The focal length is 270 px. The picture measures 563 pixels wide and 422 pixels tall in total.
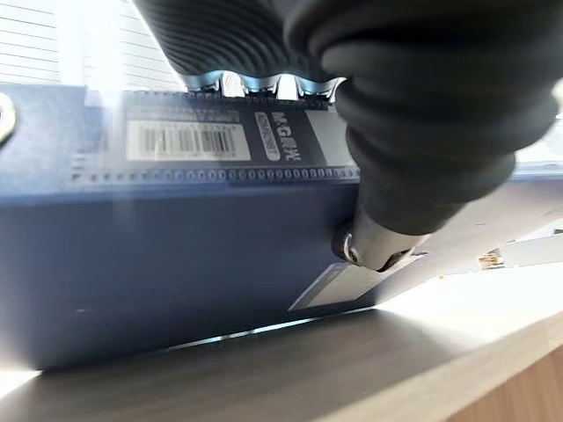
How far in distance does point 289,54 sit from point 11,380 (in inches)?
8.82

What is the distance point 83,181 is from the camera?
64mm

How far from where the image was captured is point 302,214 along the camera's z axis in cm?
9.6

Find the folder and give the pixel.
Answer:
(176, 238)

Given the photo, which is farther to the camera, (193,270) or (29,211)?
(193,270)

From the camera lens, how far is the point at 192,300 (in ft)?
0.433

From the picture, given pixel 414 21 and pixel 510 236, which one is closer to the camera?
pixel 414 21

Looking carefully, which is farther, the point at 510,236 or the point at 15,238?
the point at 510,236

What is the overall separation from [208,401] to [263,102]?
0.367 ft

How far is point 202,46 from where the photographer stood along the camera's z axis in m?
0.074

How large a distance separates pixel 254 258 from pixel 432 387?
0.085 meters

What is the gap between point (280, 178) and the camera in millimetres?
82

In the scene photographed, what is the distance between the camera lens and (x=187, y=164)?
0.241ft

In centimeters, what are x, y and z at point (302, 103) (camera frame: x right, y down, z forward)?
(0.5, -4.5, 10.2)

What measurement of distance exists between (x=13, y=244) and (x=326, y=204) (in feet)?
0.284

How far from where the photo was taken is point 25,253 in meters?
0.072

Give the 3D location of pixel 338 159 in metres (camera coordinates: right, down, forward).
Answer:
(0.017, -0.022, 0.092)

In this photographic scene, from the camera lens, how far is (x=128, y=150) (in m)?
0.070
